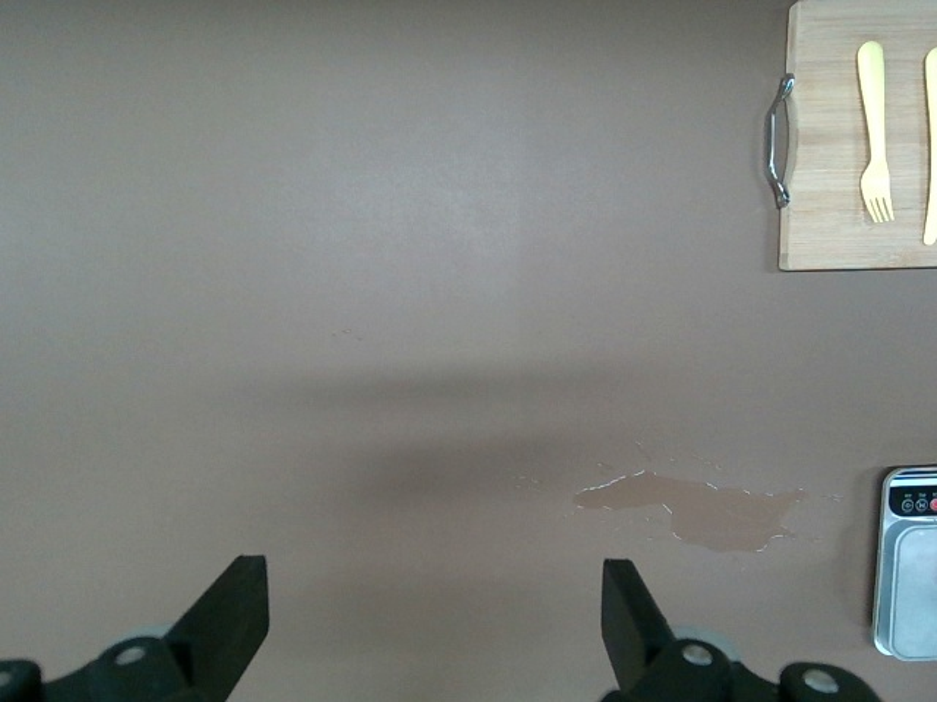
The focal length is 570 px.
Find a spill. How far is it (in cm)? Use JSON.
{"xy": [713, 518], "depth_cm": 58.0}
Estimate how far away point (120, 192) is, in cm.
51.4
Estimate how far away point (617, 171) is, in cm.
52.6
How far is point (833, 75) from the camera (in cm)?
51.6
